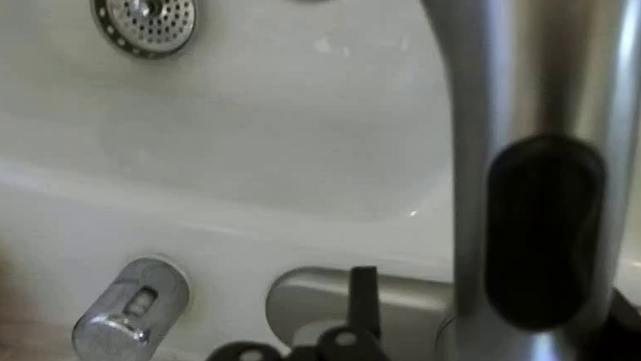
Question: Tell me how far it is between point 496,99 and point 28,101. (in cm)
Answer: 42.7

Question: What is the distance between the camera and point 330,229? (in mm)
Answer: 347

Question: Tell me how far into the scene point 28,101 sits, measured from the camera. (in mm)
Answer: 459

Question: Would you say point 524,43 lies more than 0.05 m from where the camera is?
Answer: Yep.

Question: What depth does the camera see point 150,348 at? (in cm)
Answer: 32.3

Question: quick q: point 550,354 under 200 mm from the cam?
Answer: Yep.

